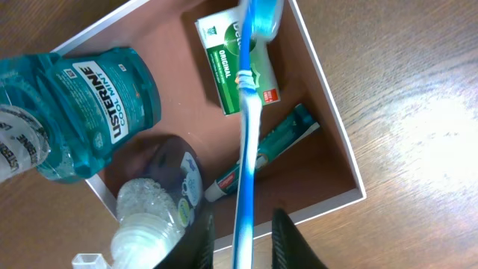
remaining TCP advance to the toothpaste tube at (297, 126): 16 centimeters
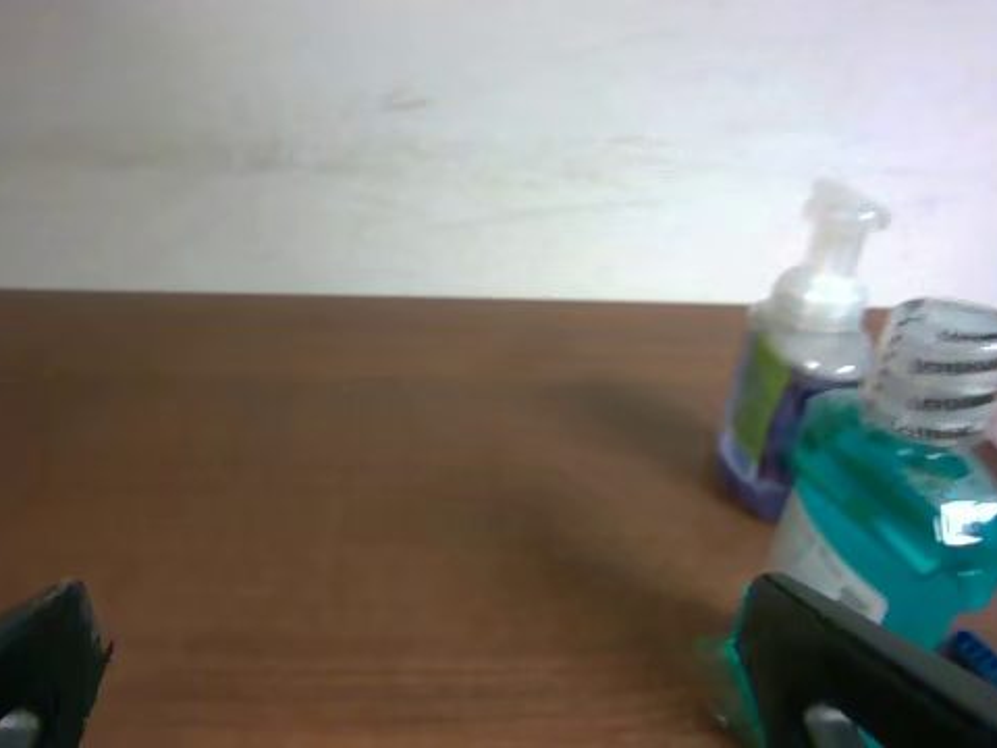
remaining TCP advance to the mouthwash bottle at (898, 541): 9 centimeters
